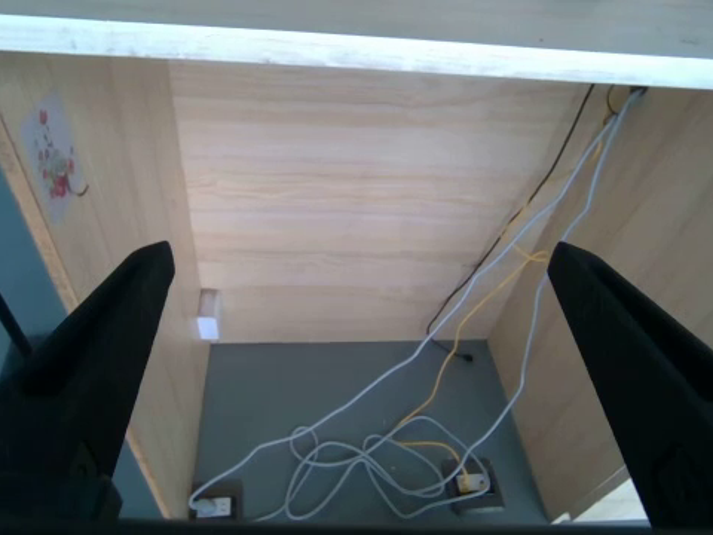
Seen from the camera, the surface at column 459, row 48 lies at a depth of 28.8 cm.
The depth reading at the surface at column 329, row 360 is 123.7 cm.
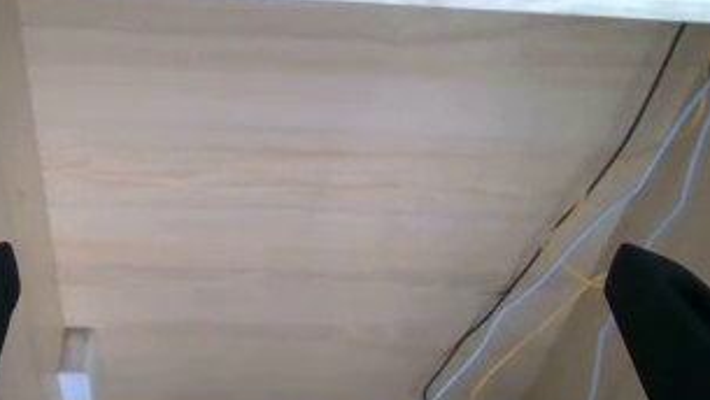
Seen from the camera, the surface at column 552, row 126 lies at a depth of 96.2 cm.
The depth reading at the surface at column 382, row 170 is 96.3 cm.
